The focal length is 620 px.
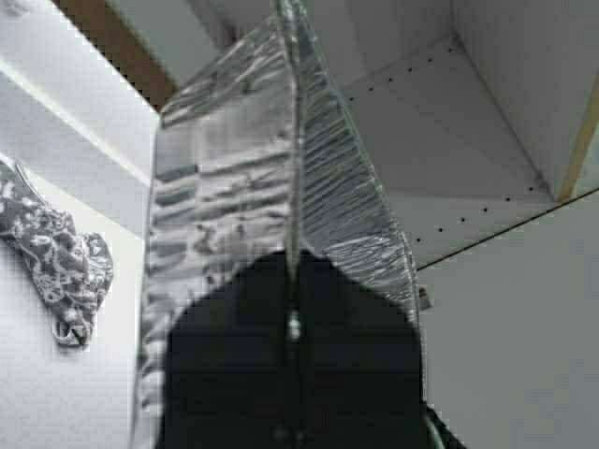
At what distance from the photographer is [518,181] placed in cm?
80.4

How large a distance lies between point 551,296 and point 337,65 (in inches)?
16.63

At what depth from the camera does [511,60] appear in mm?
722

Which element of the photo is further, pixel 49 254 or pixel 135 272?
pixel 135 272

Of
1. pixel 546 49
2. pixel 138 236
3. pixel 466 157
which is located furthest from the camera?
pixel 138 236

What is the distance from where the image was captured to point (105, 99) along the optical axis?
0.78m

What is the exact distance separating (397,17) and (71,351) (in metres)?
0.60

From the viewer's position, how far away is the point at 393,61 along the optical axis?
0.90 meters

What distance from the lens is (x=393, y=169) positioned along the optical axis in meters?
0.85

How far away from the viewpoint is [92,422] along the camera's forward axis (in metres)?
0.73

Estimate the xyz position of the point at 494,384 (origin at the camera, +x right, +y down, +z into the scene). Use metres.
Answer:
(0.237, 0.176, 0.755)

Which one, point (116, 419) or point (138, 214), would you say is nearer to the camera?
point (116, 419)

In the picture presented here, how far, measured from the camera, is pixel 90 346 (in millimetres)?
793

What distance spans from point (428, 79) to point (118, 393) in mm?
606

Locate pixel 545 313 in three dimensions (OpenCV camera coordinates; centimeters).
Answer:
(30.5, 9.1, 77.2)

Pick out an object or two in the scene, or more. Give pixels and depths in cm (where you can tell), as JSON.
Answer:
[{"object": "cabinet", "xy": [449, 140], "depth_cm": 84.7}, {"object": "tray", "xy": [282, 187]}]

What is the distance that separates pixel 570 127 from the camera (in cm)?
64.7

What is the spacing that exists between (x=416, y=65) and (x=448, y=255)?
28.5cm
